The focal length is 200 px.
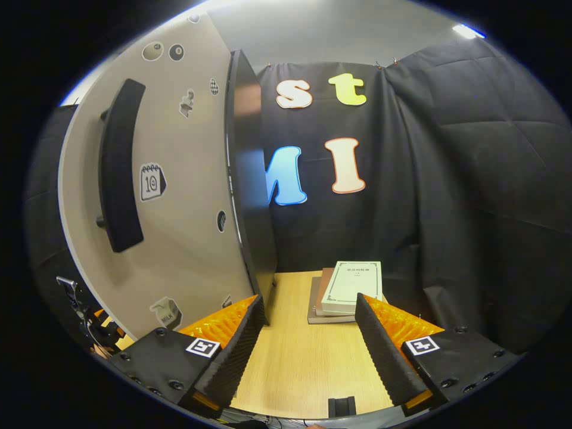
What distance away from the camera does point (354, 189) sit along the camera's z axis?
805 mm

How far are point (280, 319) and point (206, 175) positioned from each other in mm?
522

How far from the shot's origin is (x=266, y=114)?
2.588 ft

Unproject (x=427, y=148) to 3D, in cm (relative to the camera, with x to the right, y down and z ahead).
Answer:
(54.9, -30.9, 55.6)

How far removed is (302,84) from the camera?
0.765 m

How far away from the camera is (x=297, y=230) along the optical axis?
0.878 m

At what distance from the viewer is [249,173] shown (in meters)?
0.481

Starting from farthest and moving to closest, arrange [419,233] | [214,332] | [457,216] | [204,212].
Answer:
[419,233]
[457,216]
[204,212]
[214,332]

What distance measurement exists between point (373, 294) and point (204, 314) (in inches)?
15.58

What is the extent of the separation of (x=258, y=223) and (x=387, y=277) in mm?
684

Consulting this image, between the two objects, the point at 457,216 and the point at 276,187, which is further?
the point at 276,187

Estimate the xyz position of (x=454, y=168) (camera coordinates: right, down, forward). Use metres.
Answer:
(0.589, -0.195, 0.455)

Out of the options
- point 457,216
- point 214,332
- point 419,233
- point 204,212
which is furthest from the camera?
point 419,233

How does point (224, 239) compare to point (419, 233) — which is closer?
point (224, 239)

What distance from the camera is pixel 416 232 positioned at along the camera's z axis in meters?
0.671

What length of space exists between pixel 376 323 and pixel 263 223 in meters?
0.511

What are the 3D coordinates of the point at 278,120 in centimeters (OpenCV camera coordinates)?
(-4.7, -50.8, 80.3)

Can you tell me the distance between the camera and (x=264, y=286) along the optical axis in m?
0.495

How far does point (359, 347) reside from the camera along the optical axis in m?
0.349

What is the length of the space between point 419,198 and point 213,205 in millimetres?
734

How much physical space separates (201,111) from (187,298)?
302mm

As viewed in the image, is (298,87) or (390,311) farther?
(298,87)

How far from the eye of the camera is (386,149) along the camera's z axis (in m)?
0.722
